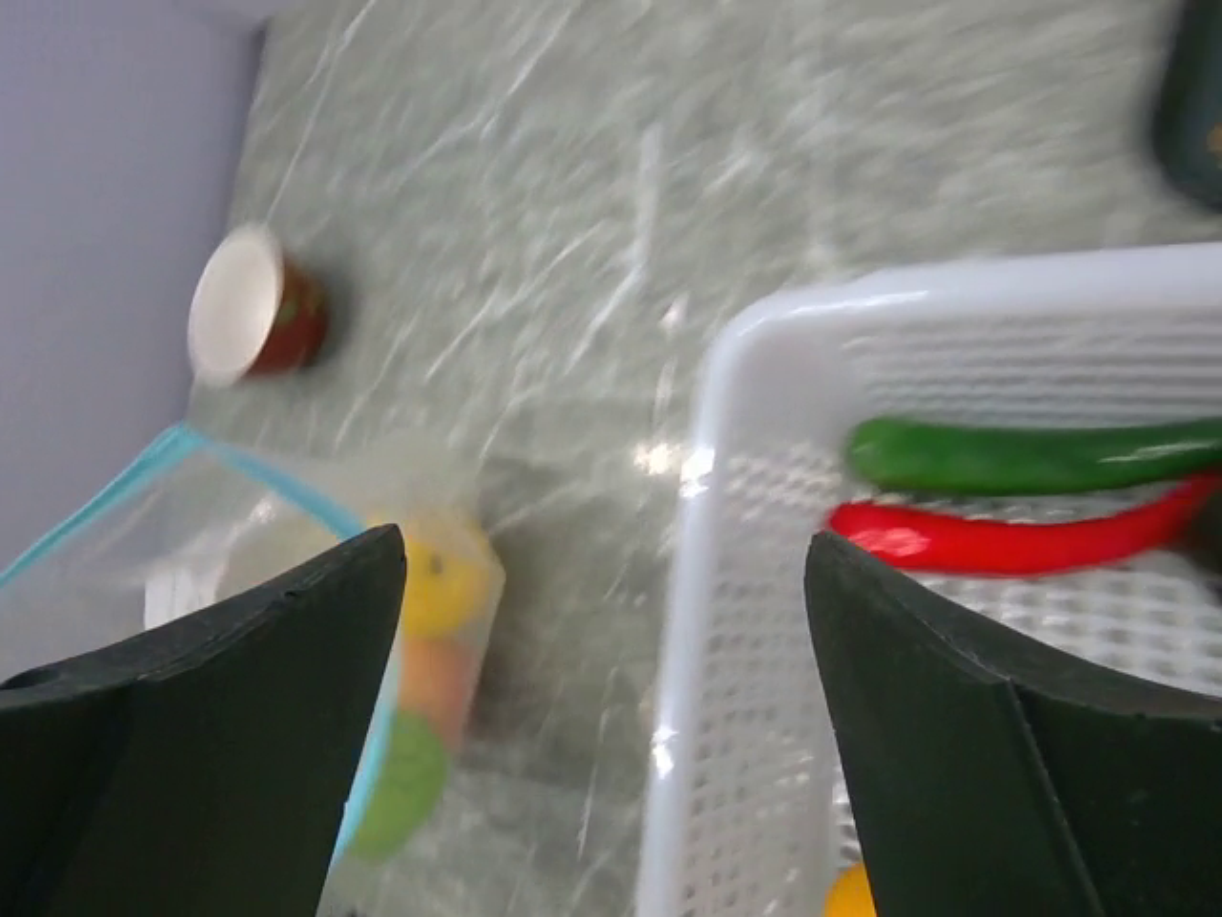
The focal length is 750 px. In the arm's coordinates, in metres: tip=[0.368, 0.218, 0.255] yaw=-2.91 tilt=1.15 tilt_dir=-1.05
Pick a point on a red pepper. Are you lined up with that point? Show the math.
Red pepper: at (913, 539)
Going straight down, the gripper lands at: (897, 575)
Error right in the image ≈ 0.017 m
Error up in the image ≈ 0.015 m
Image right, in the arm's axes = (cos(yaw), sin(yaw)) = (cos(-2.91), sin(-2.91)) = (-0.973, -0.230)
Image up, in the arm's axes = (-sin(yaw), cos(yaw)) = (0.230, -0.973)
Move = error right · image right + error up · image up = 0.017 · (-0.973, -0.230) + 0.015 · (0.230, -0.973) = (-0.013, -0.019) m
Goal = tip + move = (0.368, 0.218) + (-0.013, -0.019) = (0.355, 0.199) m
Distance to move = √((-0.013)² + (-0.019)²) = 0.023 m
Lined up (within 0.02 m)? 0.023 ≥ 0.02, so no
